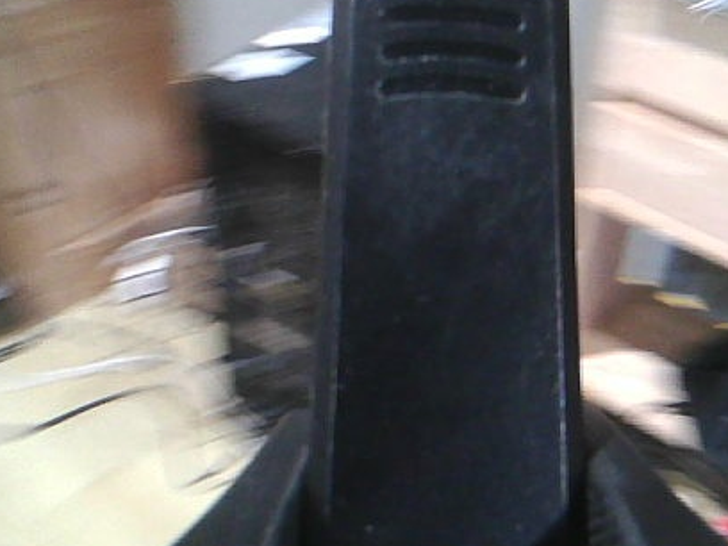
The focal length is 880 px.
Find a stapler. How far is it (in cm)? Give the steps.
Pixel: (448, 304)
Opposite edges: (317, 339), (574, 329)
Size in pixels = sqrt((574 - 317)^2 + (339 - 329)^2) = 257 px
True size: about 3.1 cm
Depth = focal length * true size / size in pixels = 880 * 3.1 / 257 = 10.6 cm
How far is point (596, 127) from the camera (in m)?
1.198
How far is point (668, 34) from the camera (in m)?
1.076
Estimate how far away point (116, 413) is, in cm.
146.7
